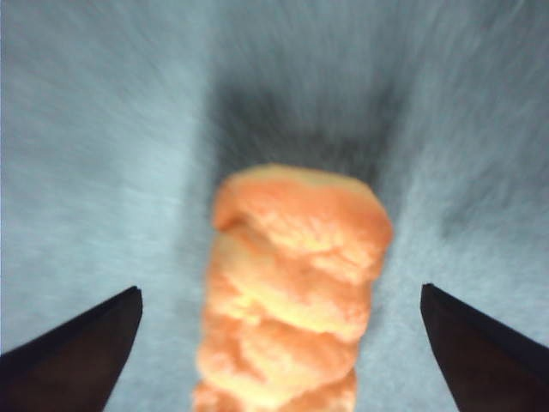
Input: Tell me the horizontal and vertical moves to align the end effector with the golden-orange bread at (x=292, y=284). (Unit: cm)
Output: 0.2 cm right; 0.6 cm up
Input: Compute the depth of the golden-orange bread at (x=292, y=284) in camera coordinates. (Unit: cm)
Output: 12.0 cm
